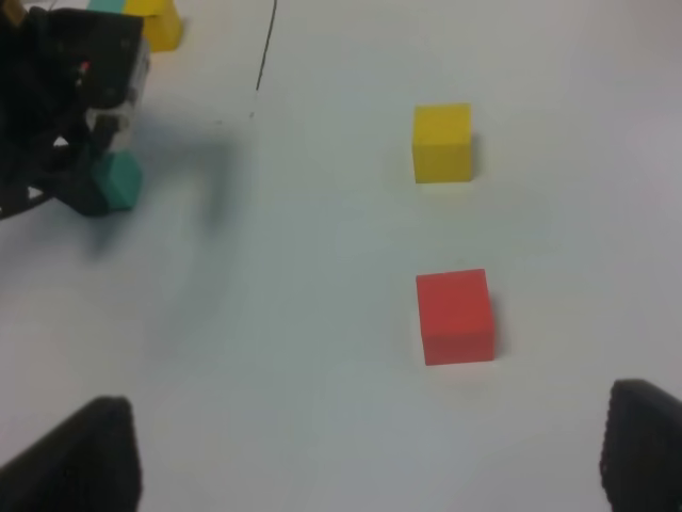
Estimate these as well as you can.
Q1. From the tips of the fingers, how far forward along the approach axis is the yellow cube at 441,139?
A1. Approximately 34 centimeters.

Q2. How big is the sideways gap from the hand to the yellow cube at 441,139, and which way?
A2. 8 centimeters right.

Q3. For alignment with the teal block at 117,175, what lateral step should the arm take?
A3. 16 centimeters left.

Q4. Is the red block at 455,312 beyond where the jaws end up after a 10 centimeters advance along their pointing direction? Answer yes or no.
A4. Yes.

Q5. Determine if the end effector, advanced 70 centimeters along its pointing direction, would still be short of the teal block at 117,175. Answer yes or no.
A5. No.

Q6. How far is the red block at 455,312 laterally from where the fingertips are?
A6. 7 centimeters right.

